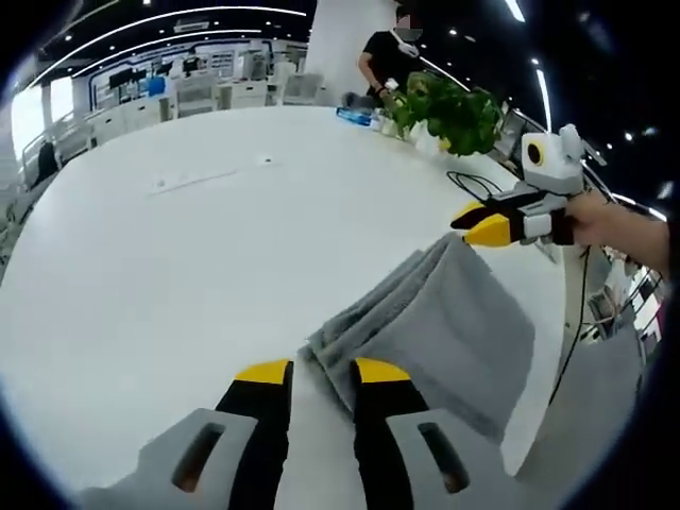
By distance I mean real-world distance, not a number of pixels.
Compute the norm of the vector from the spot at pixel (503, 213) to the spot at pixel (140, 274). 14.8 in
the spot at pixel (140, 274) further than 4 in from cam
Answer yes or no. yes
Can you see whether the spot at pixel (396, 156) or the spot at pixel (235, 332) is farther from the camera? the spot at pixel (396, 156)
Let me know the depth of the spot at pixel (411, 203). 14.6 in
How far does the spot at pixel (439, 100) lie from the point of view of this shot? 18.1 in
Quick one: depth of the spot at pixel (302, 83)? 81.5 in
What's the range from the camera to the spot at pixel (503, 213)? 6.7 in
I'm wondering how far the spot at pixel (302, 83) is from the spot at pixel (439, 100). 94.1 in
